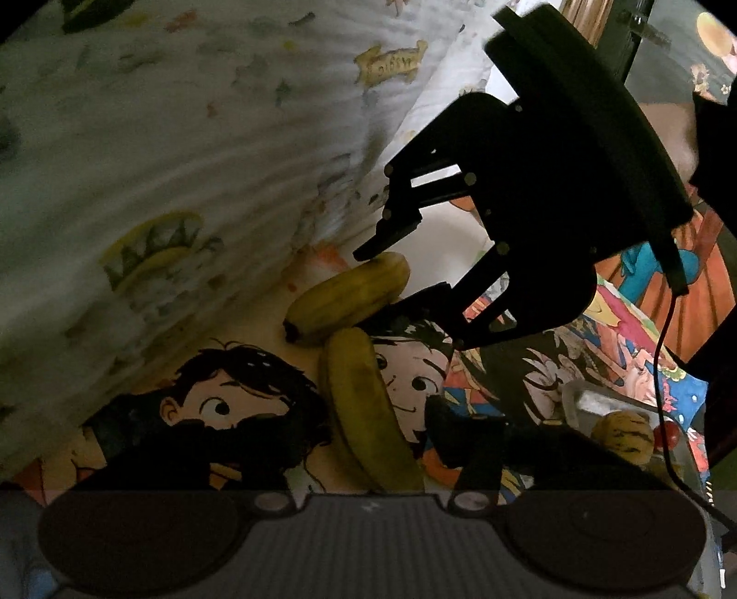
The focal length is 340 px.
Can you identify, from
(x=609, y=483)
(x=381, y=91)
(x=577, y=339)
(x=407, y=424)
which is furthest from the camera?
(x=577, y=339)

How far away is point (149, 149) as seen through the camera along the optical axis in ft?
0.218

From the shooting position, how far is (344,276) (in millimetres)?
208

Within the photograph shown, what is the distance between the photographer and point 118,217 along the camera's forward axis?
0.069 m

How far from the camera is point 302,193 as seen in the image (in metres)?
0.148

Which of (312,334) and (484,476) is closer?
(484,476)

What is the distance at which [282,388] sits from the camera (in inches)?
6.79

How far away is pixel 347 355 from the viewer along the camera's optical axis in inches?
6.56

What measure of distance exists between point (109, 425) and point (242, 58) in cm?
15.1

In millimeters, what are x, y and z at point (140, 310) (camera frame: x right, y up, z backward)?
(-75, 3, -93)

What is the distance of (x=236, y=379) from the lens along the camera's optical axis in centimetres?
16.4

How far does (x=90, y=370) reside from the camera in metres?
0.082

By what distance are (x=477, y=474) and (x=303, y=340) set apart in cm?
13.6

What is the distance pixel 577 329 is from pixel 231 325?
13.07 inches

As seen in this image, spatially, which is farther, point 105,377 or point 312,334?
point 312,334

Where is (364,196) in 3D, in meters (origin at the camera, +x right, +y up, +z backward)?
(-0.005, 0.089, -0.236)

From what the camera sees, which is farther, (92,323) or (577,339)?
(577,339)

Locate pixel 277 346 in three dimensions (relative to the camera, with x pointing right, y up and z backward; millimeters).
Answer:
(-54, -15, -190)

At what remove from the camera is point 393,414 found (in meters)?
0.149

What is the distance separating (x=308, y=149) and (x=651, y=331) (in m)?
0.616

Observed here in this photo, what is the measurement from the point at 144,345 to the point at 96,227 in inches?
2.12

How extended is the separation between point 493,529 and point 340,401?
4.07 inches

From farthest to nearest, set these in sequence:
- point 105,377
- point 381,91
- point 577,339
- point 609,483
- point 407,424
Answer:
point 577,339
point 407,424
point 381,91
point 105,377
point 609,483
